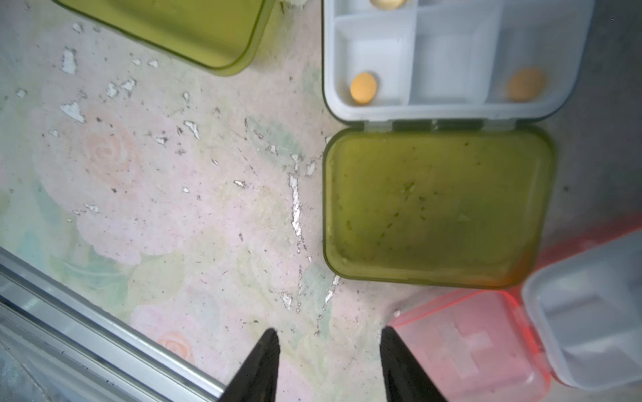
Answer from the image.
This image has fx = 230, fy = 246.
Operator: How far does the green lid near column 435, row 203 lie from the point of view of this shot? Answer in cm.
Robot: 11.5 cm
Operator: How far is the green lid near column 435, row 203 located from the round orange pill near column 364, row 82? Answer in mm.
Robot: 65 mm
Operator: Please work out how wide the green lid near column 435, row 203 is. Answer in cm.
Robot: 7.5 cm
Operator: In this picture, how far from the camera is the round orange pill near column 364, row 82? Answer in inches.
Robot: 4.1 in
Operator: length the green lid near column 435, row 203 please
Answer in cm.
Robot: 10.7 cm
